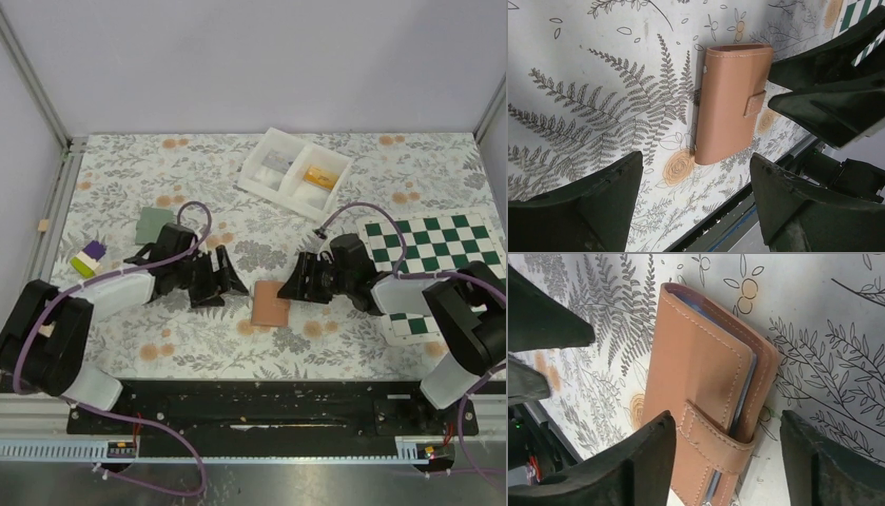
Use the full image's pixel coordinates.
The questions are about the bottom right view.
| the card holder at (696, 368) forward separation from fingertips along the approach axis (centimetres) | 2 |
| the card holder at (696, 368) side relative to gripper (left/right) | left |
